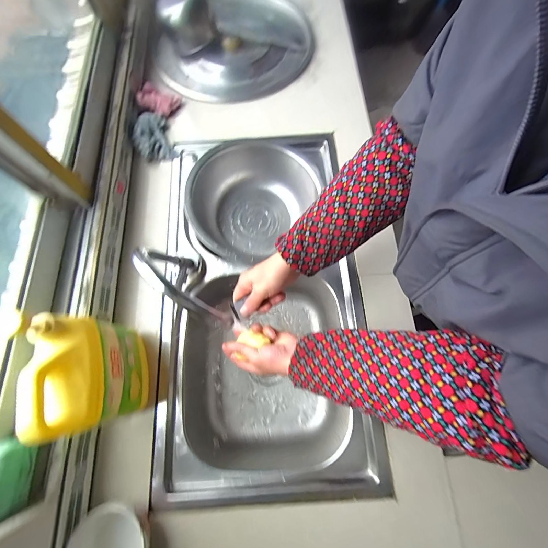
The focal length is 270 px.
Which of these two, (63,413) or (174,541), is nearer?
(63,413)

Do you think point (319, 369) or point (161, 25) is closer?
point (319, 369)

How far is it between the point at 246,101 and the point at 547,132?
2.454 feet

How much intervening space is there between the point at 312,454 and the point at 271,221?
528 millimetres

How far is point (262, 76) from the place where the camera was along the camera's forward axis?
0.79 meters

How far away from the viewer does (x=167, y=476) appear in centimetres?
46.2

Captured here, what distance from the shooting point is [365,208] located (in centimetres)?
37.6

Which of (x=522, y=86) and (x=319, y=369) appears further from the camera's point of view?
(x=319, y=369)

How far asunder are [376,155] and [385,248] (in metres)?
0.27

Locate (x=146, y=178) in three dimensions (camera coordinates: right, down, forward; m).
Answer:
(-0.307, -0.232, 0.663)

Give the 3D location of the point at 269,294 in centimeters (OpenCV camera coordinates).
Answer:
(-0.8, 3.2, 43.7)

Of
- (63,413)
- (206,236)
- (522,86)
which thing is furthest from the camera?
(206,236)

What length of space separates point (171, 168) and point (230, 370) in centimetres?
52.2

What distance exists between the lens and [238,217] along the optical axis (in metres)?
0.72

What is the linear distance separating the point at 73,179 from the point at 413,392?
622 mm

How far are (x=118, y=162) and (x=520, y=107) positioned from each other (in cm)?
67.5

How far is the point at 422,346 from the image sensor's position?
30.6 cm

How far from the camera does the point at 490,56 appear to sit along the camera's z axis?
189 mm

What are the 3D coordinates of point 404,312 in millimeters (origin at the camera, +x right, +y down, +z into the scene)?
(254, 75, 534)

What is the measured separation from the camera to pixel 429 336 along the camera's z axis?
31.2cm

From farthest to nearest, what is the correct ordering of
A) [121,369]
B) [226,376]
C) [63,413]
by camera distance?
[226,376] → [121,369] → [63,413]

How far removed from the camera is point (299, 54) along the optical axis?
0.81m

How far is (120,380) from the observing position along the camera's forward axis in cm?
40.0
